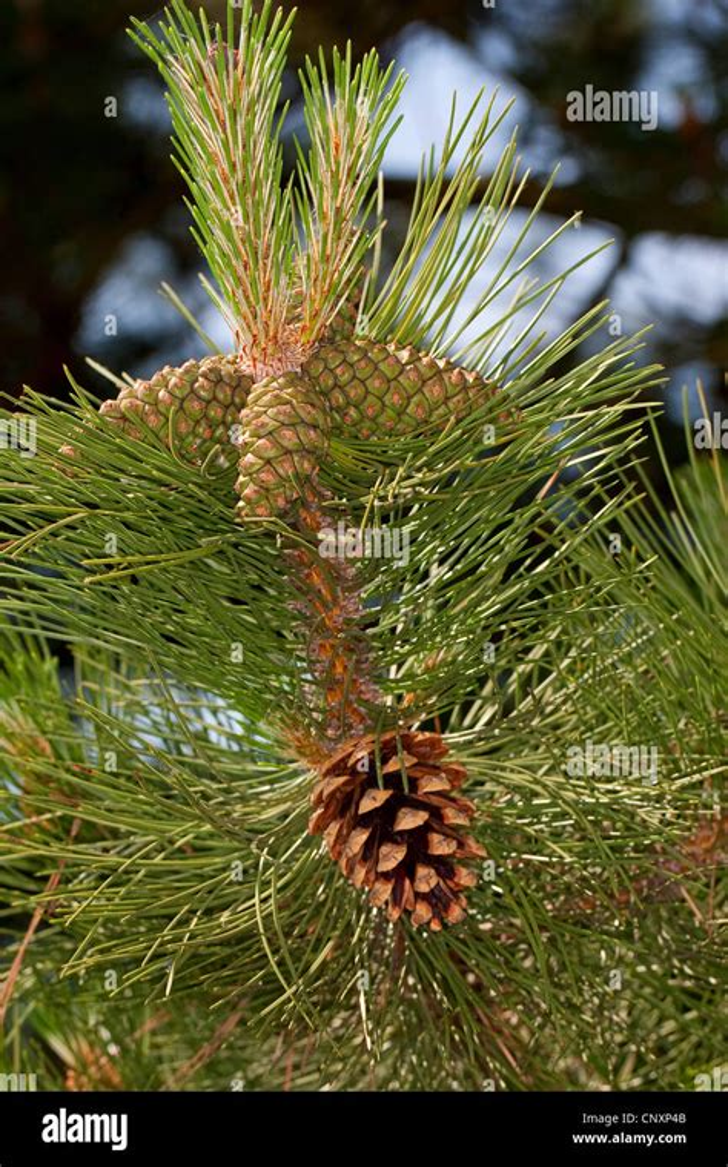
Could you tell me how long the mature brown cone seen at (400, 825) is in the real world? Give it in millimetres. 68 mm.
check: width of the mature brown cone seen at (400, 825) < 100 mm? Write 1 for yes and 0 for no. 1
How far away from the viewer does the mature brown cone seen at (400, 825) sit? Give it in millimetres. 662 mm.
